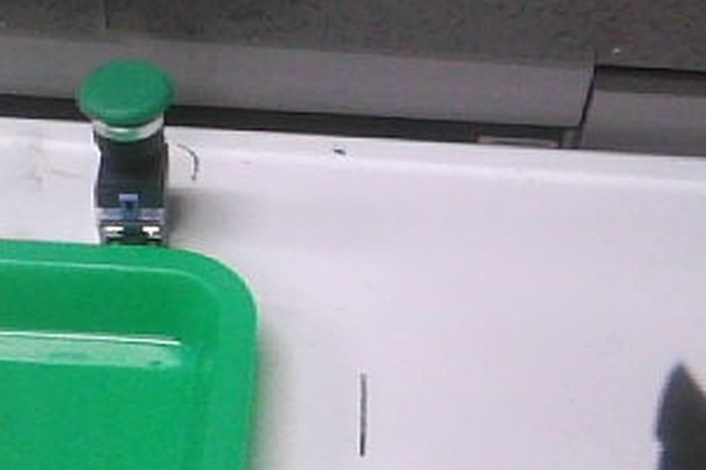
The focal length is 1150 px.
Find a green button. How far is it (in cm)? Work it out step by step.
Position in the image: (122, 94)
Edges: (78, 94), (171, 94)
Apparent span = 171 - 78 = 93 px
Actual span ≈ 3.7 cm
Depth = focal length · actual span / apparent span = 1150 · 3.7 / 93 = 45.8 cm
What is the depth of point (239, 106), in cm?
56.5
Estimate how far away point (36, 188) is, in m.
0.53
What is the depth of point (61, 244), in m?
0.45
